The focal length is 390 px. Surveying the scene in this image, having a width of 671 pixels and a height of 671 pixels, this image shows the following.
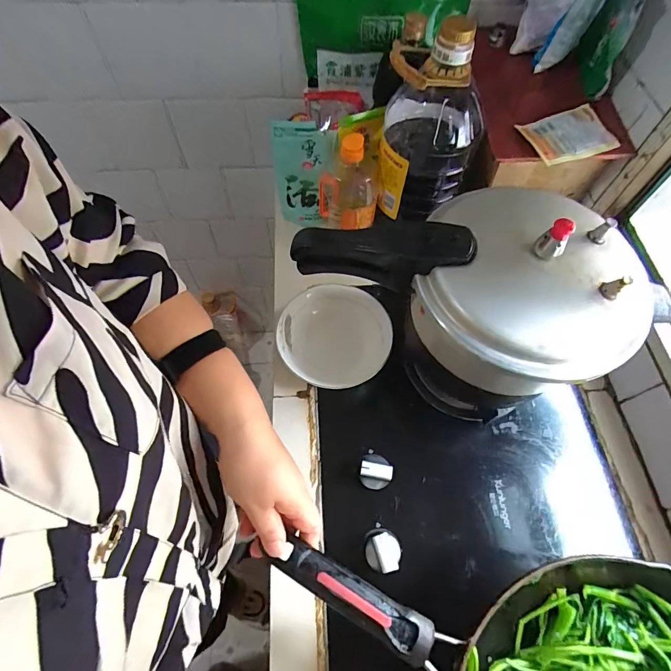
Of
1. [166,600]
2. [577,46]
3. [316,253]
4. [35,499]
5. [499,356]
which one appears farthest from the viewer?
[577,46]

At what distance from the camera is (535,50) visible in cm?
60.4

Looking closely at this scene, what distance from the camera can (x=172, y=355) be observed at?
32.8 centimetres

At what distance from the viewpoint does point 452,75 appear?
48.3 centimetres

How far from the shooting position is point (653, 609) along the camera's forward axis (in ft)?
1.23

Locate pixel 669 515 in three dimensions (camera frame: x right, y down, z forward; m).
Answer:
(0.436, 0.235, 0.507)

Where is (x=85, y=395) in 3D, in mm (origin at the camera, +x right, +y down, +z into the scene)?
(-124, 30, 193)

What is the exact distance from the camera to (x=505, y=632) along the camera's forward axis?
39.0 centimetres

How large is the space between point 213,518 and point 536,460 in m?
0.43

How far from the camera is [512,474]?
0.53m

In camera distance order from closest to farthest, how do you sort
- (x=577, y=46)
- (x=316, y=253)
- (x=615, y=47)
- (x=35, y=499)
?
(x=35, y=499), (x=316, y=253), (x=615, y=47), (x=577, y=46)

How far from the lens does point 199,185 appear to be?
0.89m

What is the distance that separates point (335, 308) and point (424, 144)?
27.4 cm

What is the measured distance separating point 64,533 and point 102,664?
104mm

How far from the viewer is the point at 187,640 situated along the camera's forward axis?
342 mm

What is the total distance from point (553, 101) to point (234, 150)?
0.59m

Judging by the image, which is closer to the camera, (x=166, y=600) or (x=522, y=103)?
(x=166, y=600)

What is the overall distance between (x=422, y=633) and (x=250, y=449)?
217mm

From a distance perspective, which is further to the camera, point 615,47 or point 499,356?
point 615,47

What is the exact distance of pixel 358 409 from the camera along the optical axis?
1.927ft

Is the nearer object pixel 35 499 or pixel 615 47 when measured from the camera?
pixel 35 499

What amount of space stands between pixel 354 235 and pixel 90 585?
0.35 m

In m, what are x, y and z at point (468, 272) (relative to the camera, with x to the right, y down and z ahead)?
(0.135, -0.064, 0.396)
